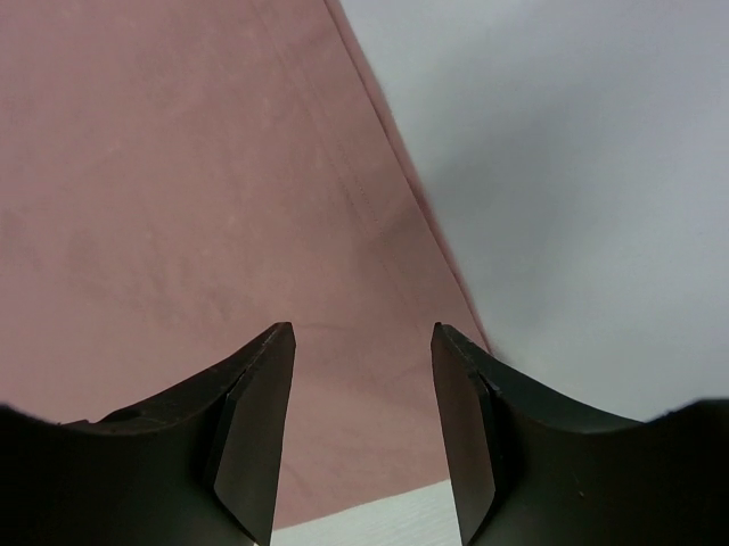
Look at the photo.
How far in front of the tool tip does the pink cloth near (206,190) sit along the tool axis, ignoring sideways offset?
Approximately 7.7 centimeters.

Tell me the sideways distance I'd have to cover to line up with the pink cloth.
Left by 7.0 centimeters.

